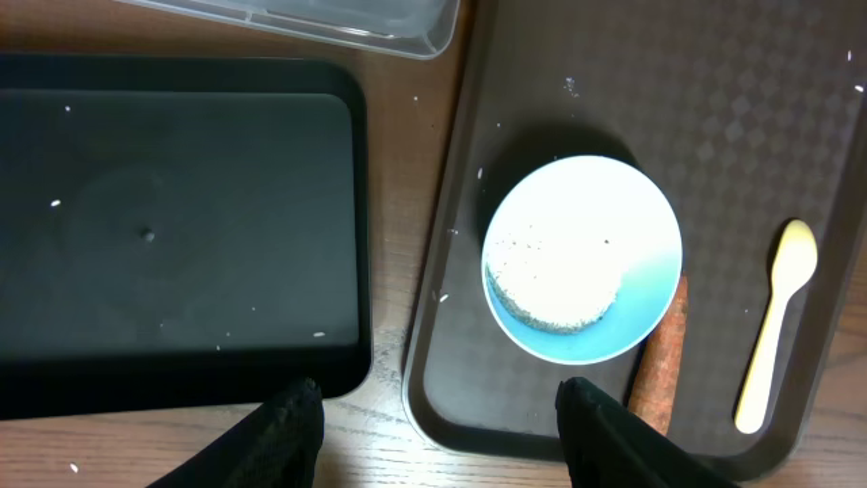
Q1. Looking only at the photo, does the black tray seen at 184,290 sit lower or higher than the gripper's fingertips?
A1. higher

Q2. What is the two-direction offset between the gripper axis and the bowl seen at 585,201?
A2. right: 9.5 centimetres, down: 2.6 centimetres

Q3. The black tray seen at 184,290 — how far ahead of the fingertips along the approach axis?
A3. 15.8 centimetres

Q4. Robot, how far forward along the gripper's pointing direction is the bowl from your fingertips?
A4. 19.4 centimetres

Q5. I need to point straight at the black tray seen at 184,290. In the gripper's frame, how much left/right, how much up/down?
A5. left: 15.4 centimetres, down: 7.2 centimetres

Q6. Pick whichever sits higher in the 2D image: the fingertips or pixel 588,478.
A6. the fingertips

